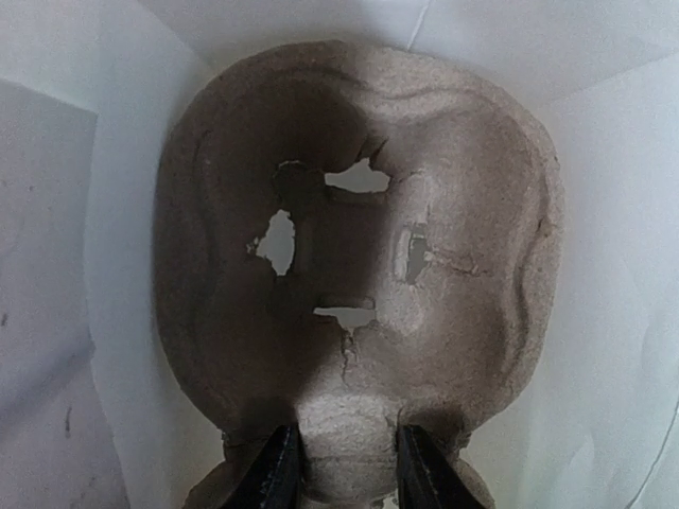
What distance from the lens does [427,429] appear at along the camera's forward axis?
0.09 metres

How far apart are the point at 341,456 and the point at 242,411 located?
30 mm

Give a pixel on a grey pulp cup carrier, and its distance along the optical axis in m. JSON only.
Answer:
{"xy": [362, 244], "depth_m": 0.107}

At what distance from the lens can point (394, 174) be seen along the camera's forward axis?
0.11 meters

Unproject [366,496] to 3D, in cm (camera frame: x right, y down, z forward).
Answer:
(0.6, 7.0, 8.7)

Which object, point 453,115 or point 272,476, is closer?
point 272,476

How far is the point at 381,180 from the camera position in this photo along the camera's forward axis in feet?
0.35

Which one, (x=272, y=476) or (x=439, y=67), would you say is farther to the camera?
(x=439, y=67)

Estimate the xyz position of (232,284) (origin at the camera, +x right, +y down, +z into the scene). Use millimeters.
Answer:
(-33, 10, 102)

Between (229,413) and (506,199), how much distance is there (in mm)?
102

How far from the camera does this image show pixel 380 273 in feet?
0.35

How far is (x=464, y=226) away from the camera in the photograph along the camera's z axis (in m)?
0.10

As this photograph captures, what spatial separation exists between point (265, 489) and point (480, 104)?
115 millimetres

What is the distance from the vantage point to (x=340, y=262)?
0.353ft

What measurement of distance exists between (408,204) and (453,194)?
0.045 feet

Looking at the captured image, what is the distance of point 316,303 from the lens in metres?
0.11

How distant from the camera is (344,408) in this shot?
87mm
